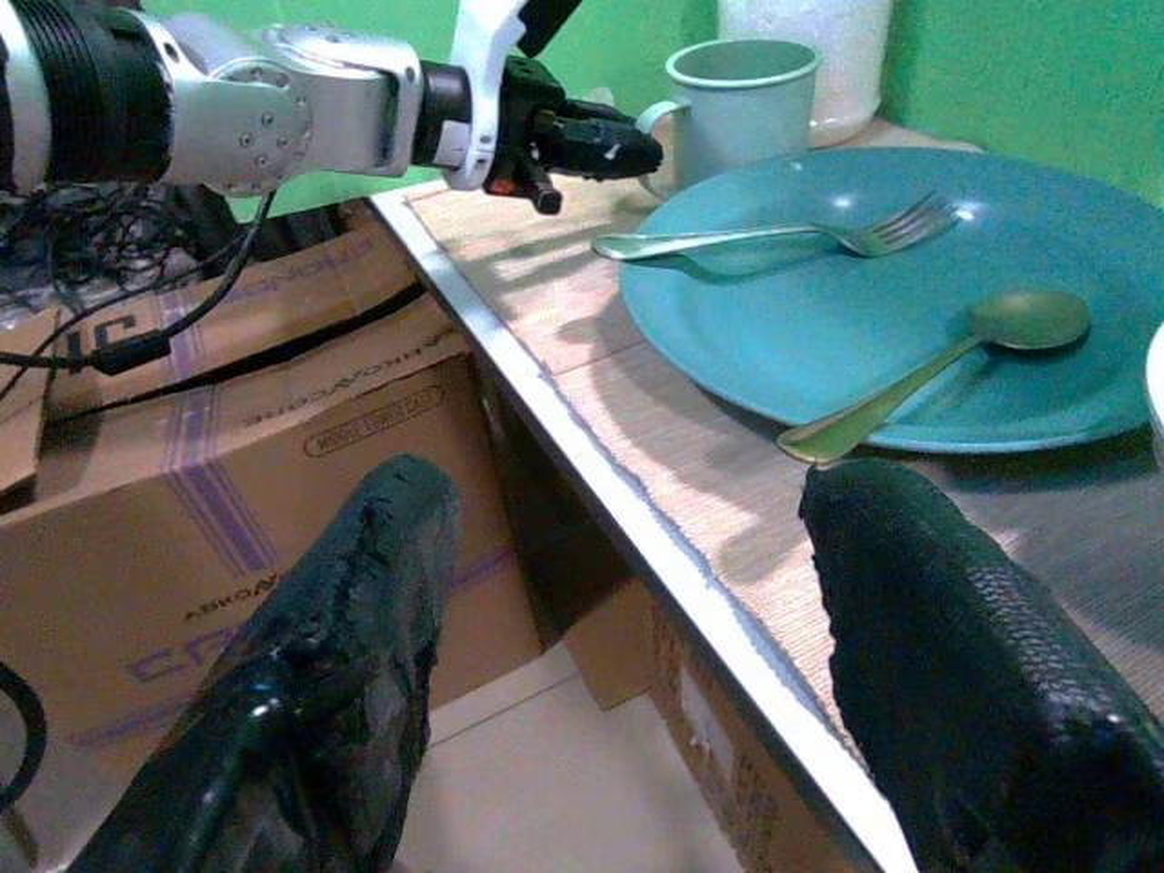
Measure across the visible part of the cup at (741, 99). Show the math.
Physical size: about 8.8 cm
Edges: (645, 130), (813, 77)
Size in the image = sqrt((813 - 645)^2 + (130 - 77)^2) = 176 px
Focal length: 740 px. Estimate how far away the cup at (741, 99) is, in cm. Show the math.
Distance = focal length * physical size / size in the image = 740 * 8.8 / 176 = 37.0 cm
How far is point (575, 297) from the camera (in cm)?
38.1
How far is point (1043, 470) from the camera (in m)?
0.243
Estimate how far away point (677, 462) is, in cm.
27.7
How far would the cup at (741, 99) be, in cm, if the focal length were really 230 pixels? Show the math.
Distance = focal length * physical size / size in the image = 230 * 8.8 / 176 = 11.5 cm
